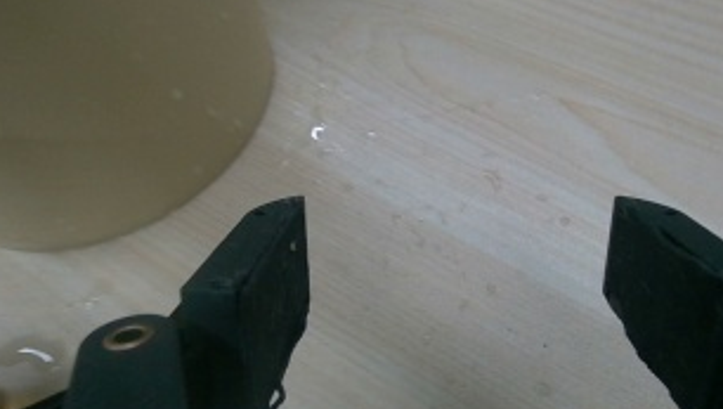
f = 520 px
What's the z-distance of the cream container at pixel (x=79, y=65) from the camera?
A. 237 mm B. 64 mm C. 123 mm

C. 123 mm

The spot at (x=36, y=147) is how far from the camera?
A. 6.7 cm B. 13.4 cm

B. 13.4 cm

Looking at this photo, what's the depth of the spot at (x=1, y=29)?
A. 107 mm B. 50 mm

A. 107 mm

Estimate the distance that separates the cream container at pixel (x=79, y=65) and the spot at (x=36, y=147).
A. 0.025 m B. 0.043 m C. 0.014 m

A. 0.025 m

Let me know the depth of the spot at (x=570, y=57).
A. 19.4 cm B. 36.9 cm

A. 19.4 cm

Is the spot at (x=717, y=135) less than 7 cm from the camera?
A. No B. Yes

A. No

